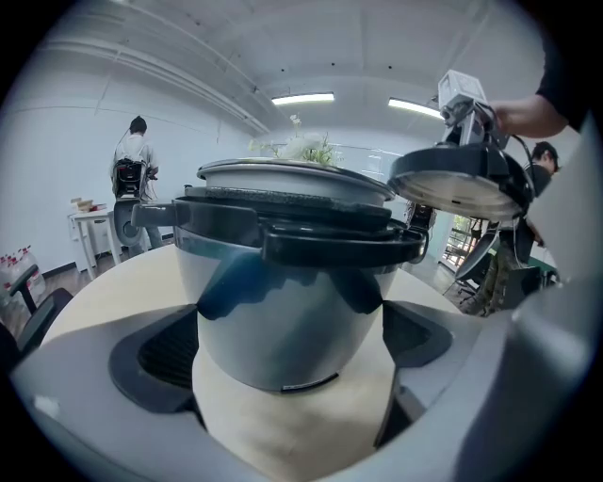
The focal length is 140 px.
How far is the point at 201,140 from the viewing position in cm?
225.8

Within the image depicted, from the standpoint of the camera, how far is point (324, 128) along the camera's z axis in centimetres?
323.3

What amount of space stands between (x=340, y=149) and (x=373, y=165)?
0.95m

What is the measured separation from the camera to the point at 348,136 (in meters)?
3.13

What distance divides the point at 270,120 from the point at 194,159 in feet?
8.77

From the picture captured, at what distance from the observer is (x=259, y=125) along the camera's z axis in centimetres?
311.8

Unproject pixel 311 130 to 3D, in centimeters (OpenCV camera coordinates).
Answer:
(30.4, -304.2, 334.2)

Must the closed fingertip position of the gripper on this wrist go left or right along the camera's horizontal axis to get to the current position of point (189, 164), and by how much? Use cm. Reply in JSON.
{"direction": "left", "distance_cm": 221.9}

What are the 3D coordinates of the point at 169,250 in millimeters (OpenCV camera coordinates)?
(-481, 39, 410)

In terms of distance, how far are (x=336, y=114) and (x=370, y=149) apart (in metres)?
1.34

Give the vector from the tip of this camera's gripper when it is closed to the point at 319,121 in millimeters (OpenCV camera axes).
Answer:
(526, -3302, 3098)

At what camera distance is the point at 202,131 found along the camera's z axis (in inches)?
86.52

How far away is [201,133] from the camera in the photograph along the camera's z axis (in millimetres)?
2191

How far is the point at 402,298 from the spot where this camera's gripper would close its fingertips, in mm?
373

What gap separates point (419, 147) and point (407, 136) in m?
0.42

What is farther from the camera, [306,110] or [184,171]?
[306,110]

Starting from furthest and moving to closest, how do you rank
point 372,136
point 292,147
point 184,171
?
point 372,136 > point 184,171 > point 292,147

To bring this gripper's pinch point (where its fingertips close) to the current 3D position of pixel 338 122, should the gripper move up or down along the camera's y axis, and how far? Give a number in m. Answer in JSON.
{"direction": "up", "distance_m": 3.194}

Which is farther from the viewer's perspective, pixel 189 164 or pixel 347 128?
pixel 347 128

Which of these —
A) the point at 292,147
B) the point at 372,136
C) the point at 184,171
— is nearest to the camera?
the point at 292,147

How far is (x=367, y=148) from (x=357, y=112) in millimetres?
1073

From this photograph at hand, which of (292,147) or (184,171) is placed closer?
(292,147)

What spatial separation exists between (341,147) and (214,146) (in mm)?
3125

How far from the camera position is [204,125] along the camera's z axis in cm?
219.7

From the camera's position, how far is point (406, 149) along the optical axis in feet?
9.07

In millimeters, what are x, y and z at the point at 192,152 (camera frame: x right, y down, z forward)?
(-2169, -1783, 2178)

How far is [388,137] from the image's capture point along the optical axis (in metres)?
2.83
